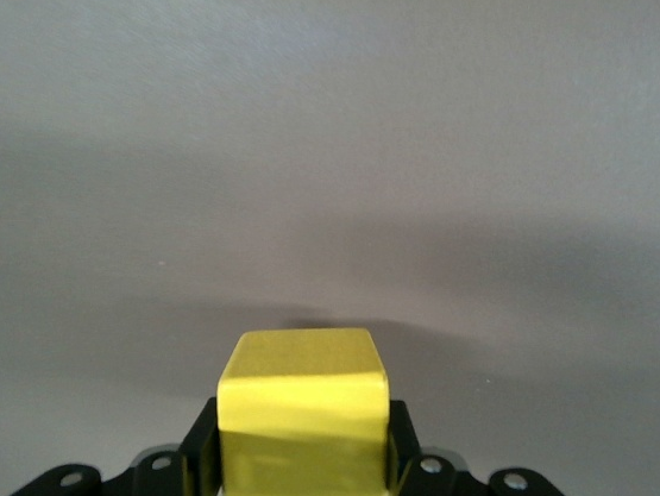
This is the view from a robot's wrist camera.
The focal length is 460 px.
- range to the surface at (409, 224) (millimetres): 196
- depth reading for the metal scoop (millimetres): Metal scoop not found
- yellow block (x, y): (305, 428)
